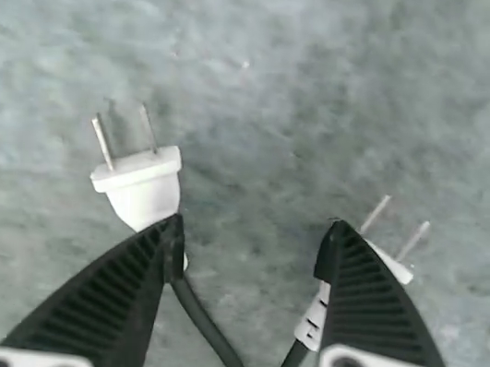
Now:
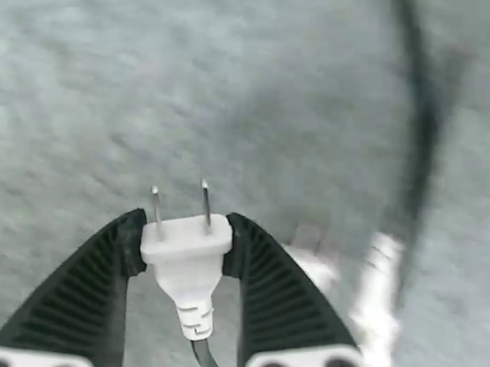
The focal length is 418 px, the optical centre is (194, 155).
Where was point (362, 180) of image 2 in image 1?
out of view
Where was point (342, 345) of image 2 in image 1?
on the gripper
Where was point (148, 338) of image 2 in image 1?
out of view
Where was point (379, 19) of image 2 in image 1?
out of view
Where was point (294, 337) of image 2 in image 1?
on the gripper
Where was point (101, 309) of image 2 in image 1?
on the gripper
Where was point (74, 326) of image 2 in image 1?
on the gripper
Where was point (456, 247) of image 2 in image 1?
out of view
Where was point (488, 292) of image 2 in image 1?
out of view
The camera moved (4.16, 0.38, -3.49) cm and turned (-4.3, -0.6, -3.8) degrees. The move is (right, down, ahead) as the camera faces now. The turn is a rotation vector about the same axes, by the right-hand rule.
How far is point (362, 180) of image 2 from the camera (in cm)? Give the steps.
Match in image 1: out of view, so can't triangulate
Estimated depth ≈ 17.1 cm
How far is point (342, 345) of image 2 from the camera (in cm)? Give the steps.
Match in image 1: it moves with the camera, so can't triangulate
Estimated depth ≈ 8.2 cm
